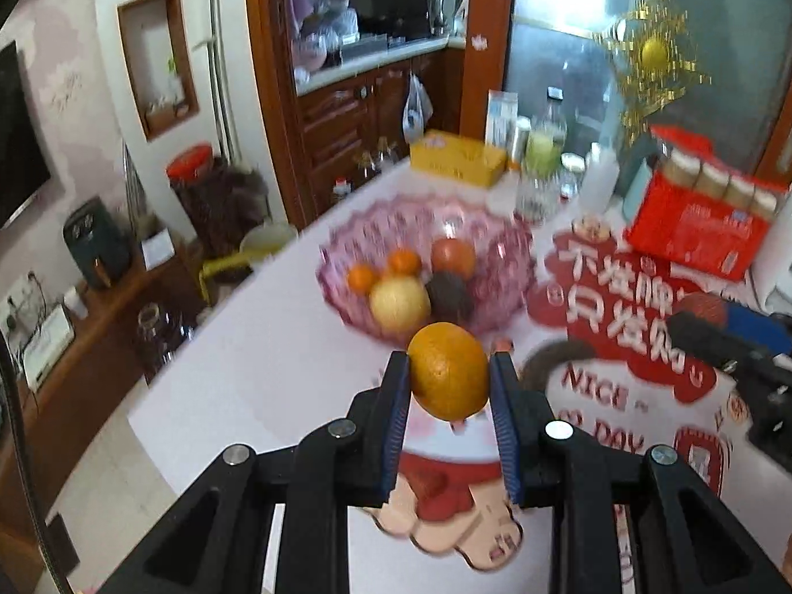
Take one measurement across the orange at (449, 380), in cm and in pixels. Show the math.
Actual size ≈ 3.5 cm
Edge pixels: (443, 322), (454, 421)
Size in pixels = √((454 - 443)² + (421 - 322)²) = 100 px
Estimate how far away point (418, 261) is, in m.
0.486
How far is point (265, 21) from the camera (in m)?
0.812
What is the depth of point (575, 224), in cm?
61.5
